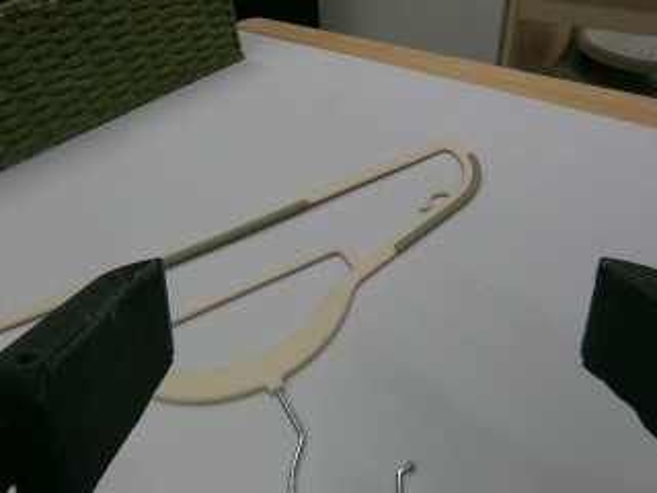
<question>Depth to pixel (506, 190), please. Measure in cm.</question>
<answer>30.6 cm or so.</answer>
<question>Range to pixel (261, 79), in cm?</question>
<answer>The camera is 48.6 cm from pixel (261, 79).</answer>
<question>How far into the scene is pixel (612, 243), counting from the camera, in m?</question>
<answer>0.260 m or so.</answer>
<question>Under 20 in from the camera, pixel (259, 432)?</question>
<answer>Yes.</answer>
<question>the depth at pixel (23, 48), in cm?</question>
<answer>About 37.5 cm from the camera.</answer>
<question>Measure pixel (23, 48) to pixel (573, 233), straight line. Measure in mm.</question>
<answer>They're about 449 mm apart.</answer>
